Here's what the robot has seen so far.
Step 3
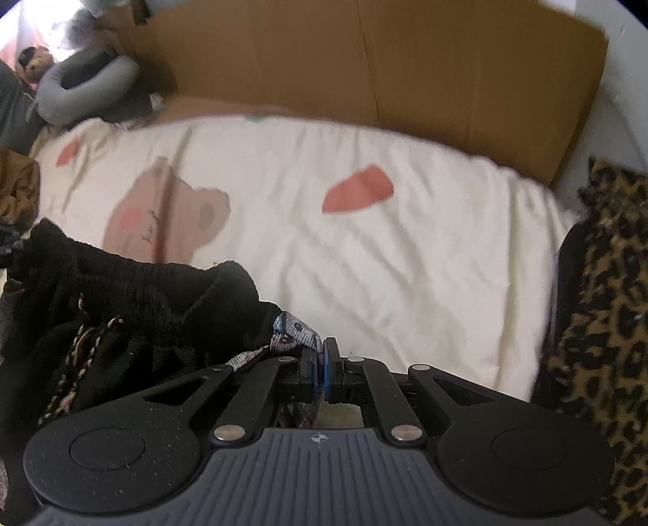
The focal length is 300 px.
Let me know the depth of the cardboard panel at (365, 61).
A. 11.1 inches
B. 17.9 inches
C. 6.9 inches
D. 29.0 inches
A
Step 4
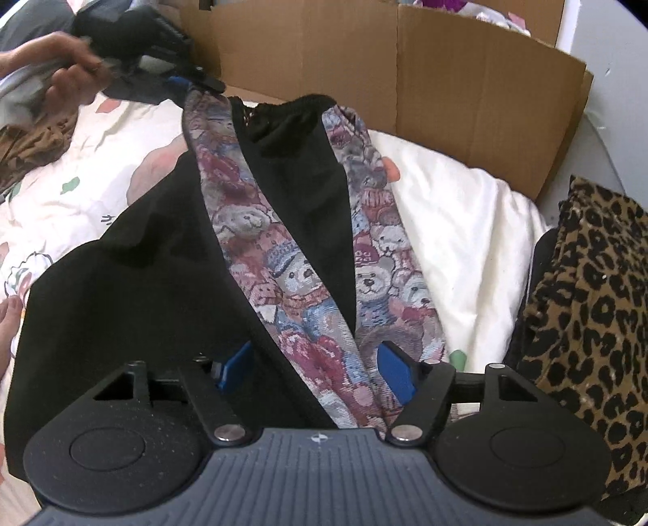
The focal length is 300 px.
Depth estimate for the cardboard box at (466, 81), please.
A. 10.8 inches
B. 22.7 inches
A
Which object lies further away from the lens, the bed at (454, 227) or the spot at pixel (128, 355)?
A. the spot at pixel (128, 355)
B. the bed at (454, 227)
B
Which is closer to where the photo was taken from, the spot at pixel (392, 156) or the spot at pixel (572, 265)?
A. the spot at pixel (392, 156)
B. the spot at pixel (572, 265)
B
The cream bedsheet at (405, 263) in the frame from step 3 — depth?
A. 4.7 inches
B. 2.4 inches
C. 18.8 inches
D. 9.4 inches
D
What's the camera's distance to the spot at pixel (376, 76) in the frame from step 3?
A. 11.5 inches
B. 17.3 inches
A
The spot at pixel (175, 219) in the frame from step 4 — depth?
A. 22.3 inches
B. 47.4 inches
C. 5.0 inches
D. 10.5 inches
D
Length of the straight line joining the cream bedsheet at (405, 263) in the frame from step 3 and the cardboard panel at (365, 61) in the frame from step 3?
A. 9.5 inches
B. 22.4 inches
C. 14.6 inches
A
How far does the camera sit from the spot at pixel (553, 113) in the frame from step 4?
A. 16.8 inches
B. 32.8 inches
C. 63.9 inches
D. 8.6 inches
D
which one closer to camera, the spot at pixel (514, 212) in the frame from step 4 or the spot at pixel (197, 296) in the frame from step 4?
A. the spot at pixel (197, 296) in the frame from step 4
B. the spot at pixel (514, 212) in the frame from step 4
A
